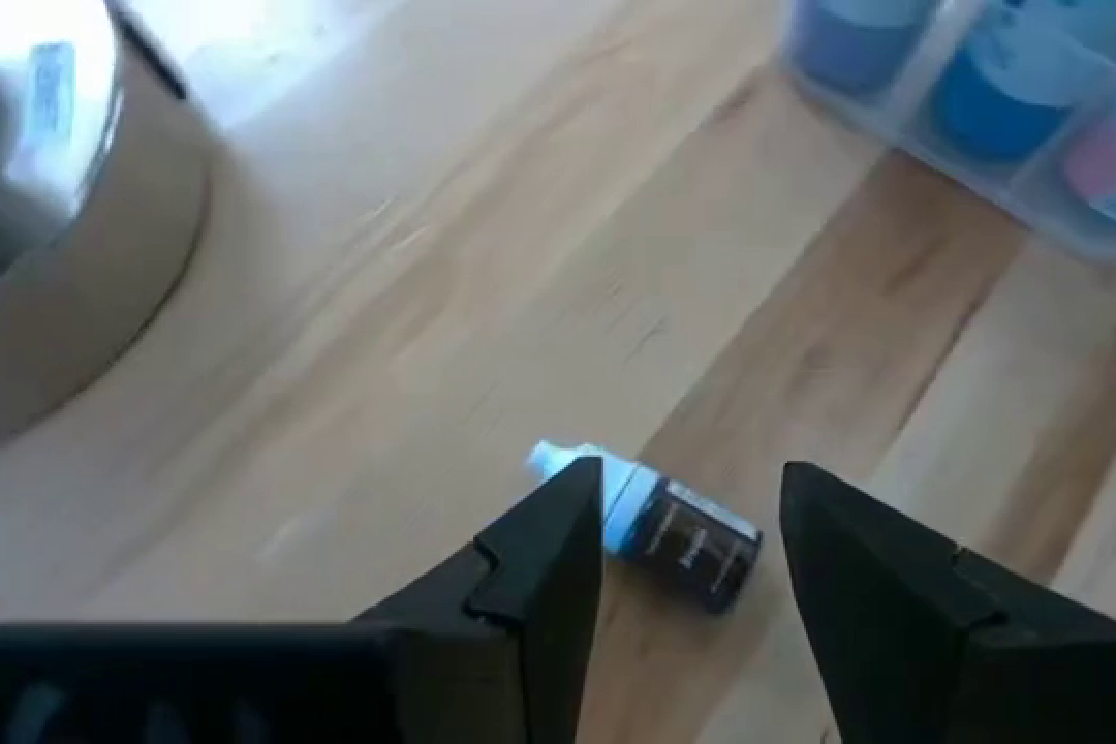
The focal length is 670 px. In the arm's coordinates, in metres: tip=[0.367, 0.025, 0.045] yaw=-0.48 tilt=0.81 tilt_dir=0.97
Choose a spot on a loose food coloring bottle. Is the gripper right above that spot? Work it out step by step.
Loose food coloring bottle: at (660, 530)
Where the gripper would land: (682, 528)
Gap right in the picture: about -0.004 m
Gap up in the picture: about 0.000 m
Picture right, in the arm's axes = (cos(yaw), sin(yaw)) = (cos(-0.48), sin(-0.48)) = (0.887, -0.462)
Picture up, in the arm's axes = (-sin(yaw), cos(yaw)) = (0.462, 0.887)
Move = gap right * picture right + gap up * picture up = -0.004 * (0.887, -0.462) + 0.000 * (0.462, 0.887) = (-0.004, 0.002) m
Goal = tip + move = (0.367, 0.025) + (-0.004, 0.002) = (0.363, 0.027) m
Length of the move = sqrt((-0.004)^2 + 0.002^2) = 0.004 m
Lined up (within 0.02 m)? 0.004 < 0.02, so yes
